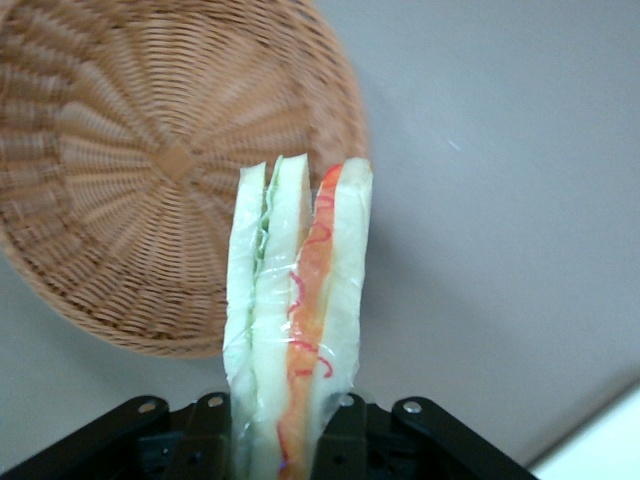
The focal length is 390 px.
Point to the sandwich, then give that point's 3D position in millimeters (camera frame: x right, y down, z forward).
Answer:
(296, 320), at (-8, 24, 123)

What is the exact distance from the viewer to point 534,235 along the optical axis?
0.981 feet

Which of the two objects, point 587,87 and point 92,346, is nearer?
point 587,87

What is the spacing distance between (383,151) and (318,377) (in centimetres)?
22.0

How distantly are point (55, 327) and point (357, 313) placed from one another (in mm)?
366

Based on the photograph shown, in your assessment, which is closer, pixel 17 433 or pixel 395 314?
pixel 395 314

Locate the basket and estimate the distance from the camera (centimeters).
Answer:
(129, 170), 31.4 centimeters

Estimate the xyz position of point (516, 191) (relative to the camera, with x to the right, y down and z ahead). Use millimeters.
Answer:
(147, -41, 293)

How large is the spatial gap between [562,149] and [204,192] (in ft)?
0.90

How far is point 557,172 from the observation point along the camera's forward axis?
287mm

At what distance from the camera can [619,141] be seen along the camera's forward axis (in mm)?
277

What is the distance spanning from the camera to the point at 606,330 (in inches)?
12.14

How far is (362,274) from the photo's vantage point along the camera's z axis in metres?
0.14

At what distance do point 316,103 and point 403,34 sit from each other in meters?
0.08

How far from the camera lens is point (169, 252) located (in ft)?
1.06

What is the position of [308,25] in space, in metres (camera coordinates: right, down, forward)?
(-0.009, -0.134, 0.234)

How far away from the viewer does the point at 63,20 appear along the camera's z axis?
27.4 cm

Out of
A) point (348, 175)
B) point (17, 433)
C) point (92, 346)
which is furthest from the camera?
point (17, 433)

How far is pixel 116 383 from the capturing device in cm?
37.8
